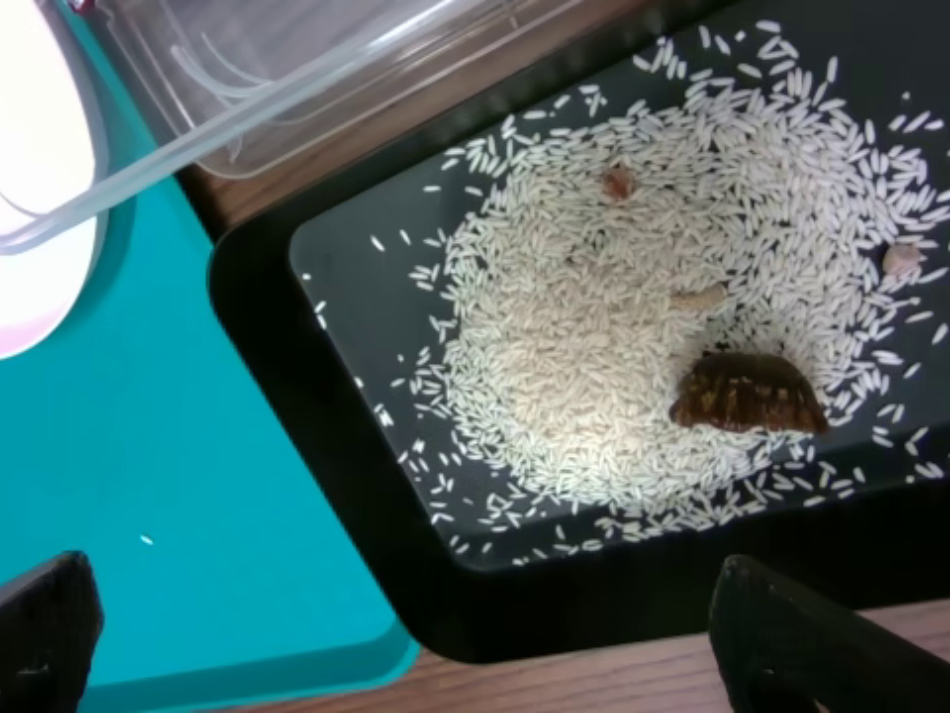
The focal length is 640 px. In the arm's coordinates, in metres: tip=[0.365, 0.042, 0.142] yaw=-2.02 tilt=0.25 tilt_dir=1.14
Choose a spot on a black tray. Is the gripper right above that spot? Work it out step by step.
Black tray: at (897, 545)
Where the gripper would land: (507, 287)
Offset right in the picture ~ 0.136 m
Offset up in the picture ~ -0.073 m
Picture right, in the arm's axes = (cos(yaw), sin(yaw)) = (cos(-2.02), sin(-2.02)) = (-0.434, -0.901)
Picture up, in the arm's axes = (-sin(yaw), cos(yaw)) = (0.901, -0.434)
Move = offset right * picture right + offset up * picture up = 0.136 * (-0.434, -0.901) + (-0.073) * (0.901, -0.434) = (-0.125, -0.091) m
Target = tip + move = (0.365, 0.042) + (-0.125, -0.091) = (0.240, -0.049) m
Length of the move = sqrt((-0.125)**2 + (-0.091)**2) = 0.155 m
Lined up (within 0.02 m)? 0.155 >= 0.02, so no
